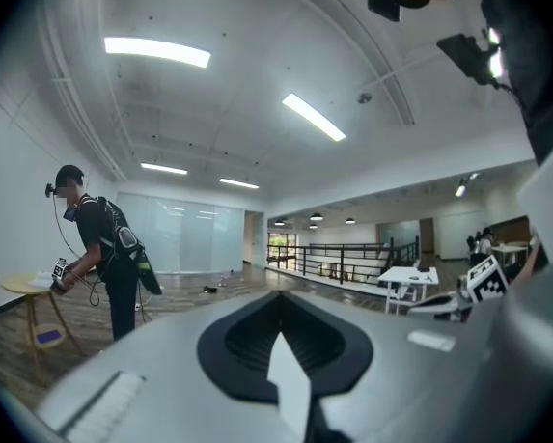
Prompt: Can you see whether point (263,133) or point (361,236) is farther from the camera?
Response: point (361,236)

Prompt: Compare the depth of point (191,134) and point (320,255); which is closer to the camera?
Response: point (191,134)

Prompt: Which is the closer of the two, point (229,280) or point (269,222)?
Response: point (229,280)

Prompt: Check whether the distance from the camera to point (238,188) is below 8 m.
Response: yes

